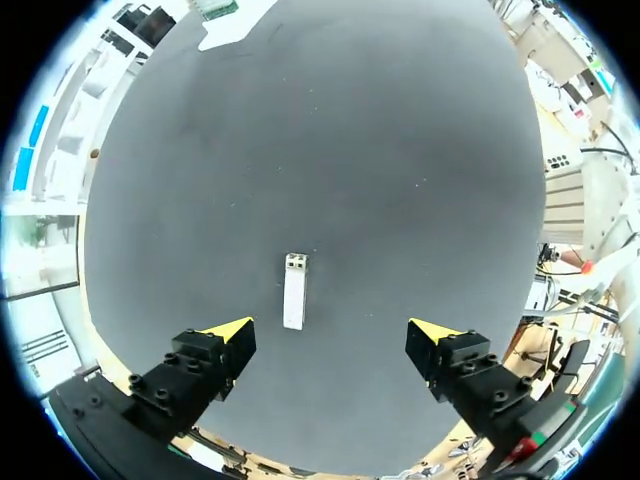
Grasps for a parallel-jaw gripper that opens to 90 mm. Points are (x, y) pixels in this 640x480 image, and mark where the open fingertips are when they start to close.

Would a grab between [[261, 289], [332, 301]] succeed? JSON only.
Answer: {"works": true}

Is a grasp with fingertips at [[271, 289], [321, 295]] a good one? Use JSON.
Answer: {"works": true}

